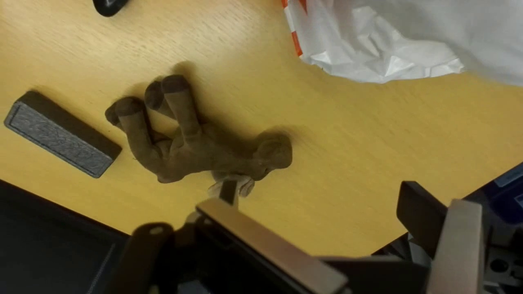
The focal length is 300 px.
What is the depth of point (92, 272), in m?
1.96
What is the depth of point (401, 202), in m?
0.16
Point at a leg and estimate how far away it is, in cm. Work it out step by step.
Pixel: (177, 94)
Edge pixels: (171, 75), (191, 139)
Size in pixels = √((191 − 171)² + (139 − 75)²) = 67 px
Actual size ≈ 7.4 cm
Distance from the camera = focal length × actual size ÷ size in pixels = 300 × 7.4 ÷ 67 = 33.1 cm
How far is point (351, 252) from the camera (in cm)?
54.1
